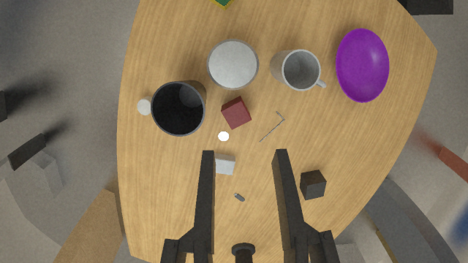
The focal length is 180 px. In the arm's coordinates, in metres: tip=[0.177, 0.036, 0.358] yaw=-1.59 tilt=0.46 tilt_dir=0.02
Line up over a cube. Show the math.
Cube: at (235, 112)
Where the gripper would land: (236, 89)
Gap right in the picture ≈ -0.001 m
Gap up in the picture ≈ -0.036 m
Picture right, in the arm's axes = (cos(yaw), sin(yaw)) = (cos(-1.59), sin(-1.59)) = (-0.019, -1.000)
Picture up, in the arm's axes = (-sin(yaw), cos(yaw)) = (1.000, -0.019)
Move = gap right × picture right + gap up × picture up = -0.001 × (-0.019, -1.000) + (-0.036) × (1.000, -0.019) = (-0.036, 0.002) m
New position = tip + move = (0.177, 0.036) + (-0.036, 0.002) = (0.141, 0.038) m
Distance to move = √((-0.036)² + 0.002²) = 0.036 m
Lined up before moving (within 0.02 m)? 0.036 ≥ 0.02, so no
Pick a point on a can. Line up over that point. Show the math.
Can: at (232, 64)
Where the gripper would land: (236, 89)
Gap right in the picture ≈ -0.007 m
Gap up in the picture ≈ 0.055 m
Picture right, in the arm's axes = (cos(yaw), sin(yaw)) = (cos(-1.59), sin(-1.59)) = (-0.019, -1.000)
Picture up, in the arm's axes = (-sin(yaw), cos(yaw)) = (1.000, -0.019)
Move = gap right × picture right + gap up × picture up = -0.007 × (-0.019, -1.000) + 0.055 × (1.000, -0.019) = (0.055, 0.006) m
New position = tip + move = (0.177, 0.036) + (0.055, 0.006) = (0.232, 0.042) m
Distance to move = √(0.055² + 0.006²) = 0.055 m
Lined up before moving (within 0.02 m)? 0.055 ≥ 0.02, so no
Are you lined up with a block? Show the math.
Block: at (224, 164)
Where the gripper would land: (236, 89)
Gap right in the picture ≈ -0.024 m
Gap up in the picture ≈ -0.159 m
Picture right, in the arm's axes = (cos(yaw), sin(yaw)) = (cos(-1.59), sin(-1.59)) = (-0.019, -1.000)
Picture up, in the arm's axes = (-sin(yaw), cos(yaw)) = (1.000, -0.019)
Move = gap right × picture right + gap up × picture up = -0.024 × (-0.019, -1.000) + (-0.159) × (1.000, -0.019) = (-0.159, 0.027) m
New position = tip + move = (0.177, 0.036) + (-0.159, 0.027) = (0.018, 0.063) m
Distance to move = √((-0.159)² + 0.027²) = 0.161 m
Lined up (within 0.02 m)? 0.161 ≥ 0.02, so no
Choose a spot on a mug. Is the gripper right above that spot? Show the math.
Mug: at (297, 69)
Where the gripper would land: (236, 89)
Gap right in the picture ≈ 0.124 m
Gap up in the picture ≈ 0.046 m
Picture right, in the arm's axes = (cos(yaw), sin(yaw)) = (cos(-1.59), sin(-1.59)) = (-0.019, -1.000)
Picture up, in the arm's axes = (-sin(yaw), cos(yaw)) = (1.000, -0.019)
Move = gap right × picture right + gap up × picture up = 0.124 × (-0.019, -1.000) + 0.046 × (1.000, -0.019) = (0.044, -0.125) m
New position = tip + move = (0.177, 0.036) + (0.044, -0.125) = (0.221, -0.089) m
Distance to move = √(0.044² + (-0.125)²) = 0.133 m
Lined up (within 0.02 m)? 0.133 ≥ 0.02, so no
